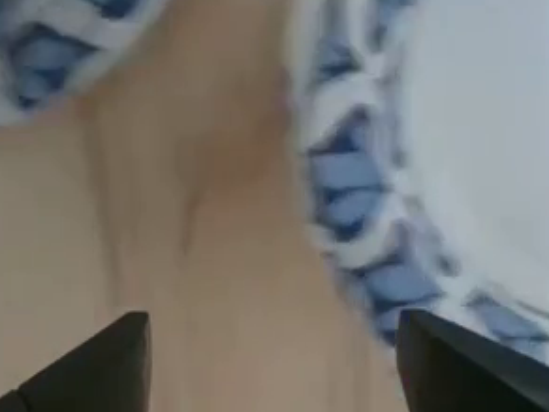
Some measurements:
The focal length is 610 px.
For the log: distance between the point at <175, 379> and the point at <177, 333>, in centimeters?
1.4 cm
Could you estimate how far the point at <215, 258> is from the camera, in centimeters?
17.6 cm
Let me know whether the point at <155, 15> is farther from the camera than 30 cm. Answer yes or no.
No
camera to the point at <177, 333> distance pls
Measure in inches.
7.0 in
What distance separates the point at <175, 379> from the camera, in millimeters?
181 mm
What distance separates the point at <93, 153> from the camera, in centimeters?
16.9 cm
